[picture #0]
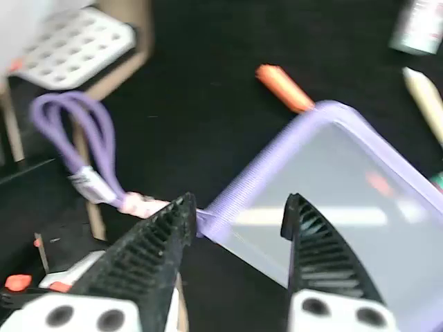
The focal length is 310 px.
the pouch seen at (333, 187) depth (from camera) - 25 centimeters
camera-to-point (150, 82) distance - 22 centimeters
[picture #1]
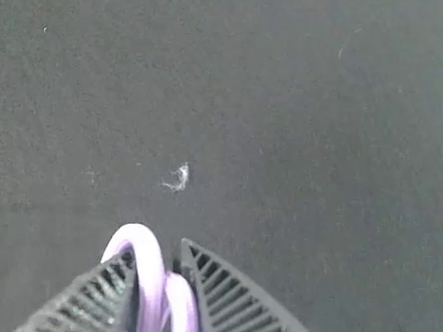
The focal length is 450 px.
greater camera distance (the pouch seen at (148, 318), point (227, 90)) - point (227, 90)
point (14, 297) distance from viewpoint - 25 centimeters
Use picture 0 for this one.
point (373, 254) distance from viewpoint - 26 centimeters
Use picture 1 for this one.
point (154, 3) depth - 31 centimeters
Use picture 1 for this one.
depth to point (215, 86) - 30 centimeters
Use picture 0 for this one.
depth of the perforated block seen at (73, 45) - 21 centimeters
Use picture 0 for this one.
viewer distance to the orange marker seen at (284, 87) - 22 centimeters
